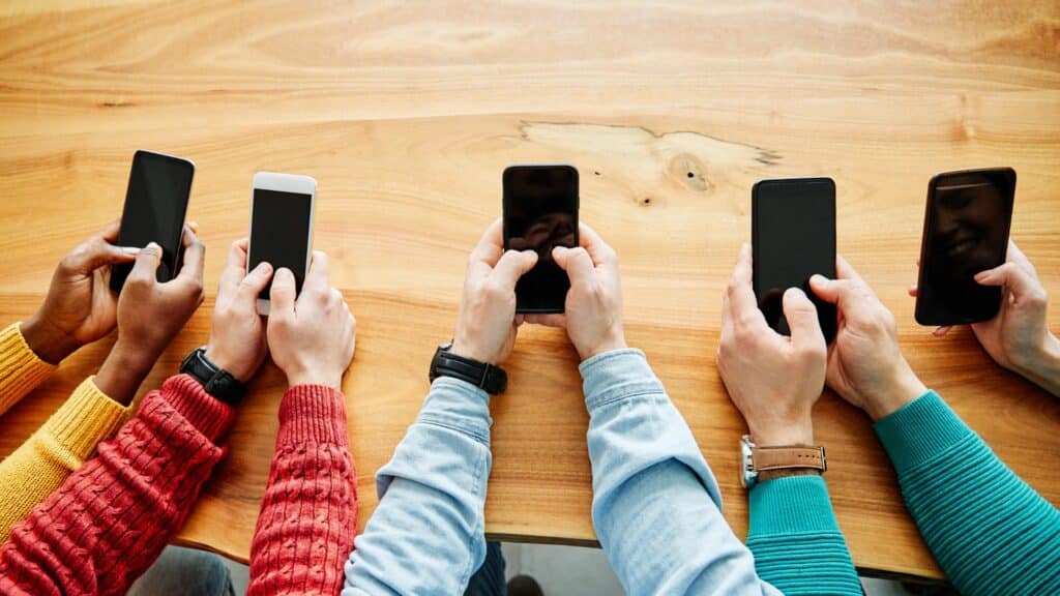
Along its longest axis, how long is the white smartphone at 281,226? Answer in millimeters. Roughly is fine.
139 mm.
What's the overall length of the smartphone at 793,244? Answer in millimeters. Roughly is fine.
143 mm.
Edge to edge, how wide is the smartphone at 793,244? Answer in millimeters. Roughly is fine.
74 mm.
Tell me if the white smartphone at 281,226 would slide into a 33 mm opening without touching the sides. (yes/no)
No.
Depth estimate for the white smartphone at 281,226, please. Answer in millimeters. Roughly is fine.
718 mm.
